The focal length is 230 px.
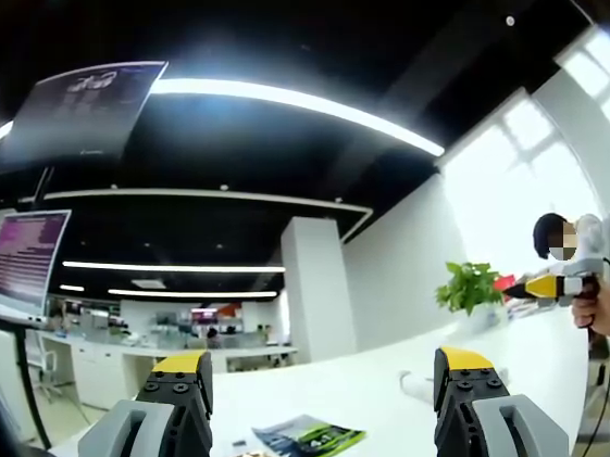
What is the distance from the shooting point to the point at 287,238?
11.854 feet

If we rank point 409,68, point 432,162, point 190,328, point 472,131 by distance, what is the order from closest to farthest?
point 409,68 < point 472,131 < point 432,162 < point 190,328

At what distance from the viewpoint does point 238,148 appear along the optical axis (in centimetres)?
238.2

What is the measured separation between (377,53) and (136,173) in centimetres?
292.2

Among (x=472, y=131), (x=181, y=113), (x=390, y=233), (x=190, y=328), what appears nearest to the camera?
(x=181, y=113)

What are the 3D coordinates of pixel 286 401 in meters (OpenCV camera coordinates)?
(-0.053, 0.425, 0.454)

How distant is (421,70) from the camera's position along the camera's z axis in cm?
157.1

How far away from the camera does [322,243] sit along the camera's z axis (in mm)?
3372

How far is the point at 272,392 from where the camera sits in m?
0.551

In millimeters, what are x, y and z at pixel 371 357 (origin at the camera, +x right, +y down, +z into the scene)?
(307, 602, 925)

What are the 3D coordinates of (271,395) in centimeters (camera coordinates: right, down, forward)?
(-10.2, 45.9, 51.2)

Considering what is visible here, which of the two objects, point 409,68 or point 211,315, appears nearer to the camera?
point 409,68

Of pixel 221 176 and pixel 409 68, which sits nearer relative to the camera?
pixel 409 68

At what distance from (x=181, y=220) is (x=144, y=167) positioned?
1.189 metres

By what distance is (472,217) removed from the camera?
212.0cm

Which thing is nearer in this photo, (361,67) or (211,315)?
(361,67)

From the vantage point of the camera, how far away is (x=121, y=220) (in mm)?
2907

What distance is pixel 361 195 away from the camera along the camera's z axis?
3368 millimetres

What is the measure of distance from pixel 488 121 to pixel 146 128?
3.772 metres

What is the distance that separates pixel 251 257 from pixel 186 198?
2.221m

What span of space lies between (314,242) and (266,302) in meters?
3.211

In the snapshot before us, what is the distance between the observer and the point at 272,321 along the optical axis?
5499 millimetres

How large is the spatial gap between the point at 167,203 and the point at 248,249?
1.922 meters
